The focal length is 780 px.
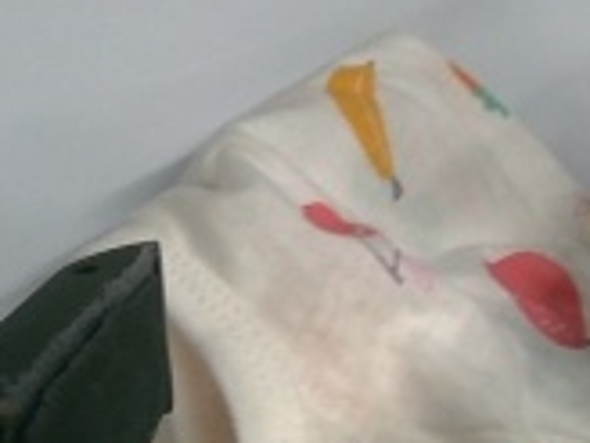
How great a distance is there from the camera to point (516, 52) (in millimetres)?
289

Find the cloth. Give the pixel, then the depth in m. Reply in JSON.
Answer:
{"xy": [429, 347], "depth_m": 0.132}

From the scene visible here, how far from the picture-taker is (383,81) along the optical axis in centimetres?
20.3

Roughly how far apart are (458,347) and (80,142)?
0.10 m

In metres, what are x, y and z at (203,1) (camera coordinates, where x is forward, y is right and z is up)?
(0.233, -0.026, 0.064)

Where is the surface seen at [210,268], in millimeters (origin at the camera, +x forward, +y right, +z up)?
(130, -13, -8)

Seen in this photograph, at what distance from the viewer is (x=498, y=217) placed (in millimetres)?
194

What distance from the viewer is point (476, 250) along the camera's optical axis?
177 mm

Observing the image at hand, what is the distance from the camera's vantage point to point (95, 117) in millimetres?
188

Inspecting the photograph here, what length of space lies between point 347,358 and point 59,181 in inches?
3.20

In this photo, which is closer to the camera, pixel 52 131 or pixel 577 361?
pixel 577 361

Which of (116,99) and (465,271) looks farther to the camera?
(116,99)

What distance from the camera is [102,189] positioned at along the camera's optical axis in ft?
0.58

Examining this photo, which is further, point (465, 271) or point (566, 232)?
point (566, 232)

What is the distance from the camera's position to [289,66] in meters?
0.23

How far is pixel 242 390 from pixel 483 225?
0.09m

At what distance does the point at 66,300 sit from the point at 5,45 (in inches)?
5.08

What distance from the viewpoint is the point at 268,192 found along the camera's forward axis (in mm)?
144
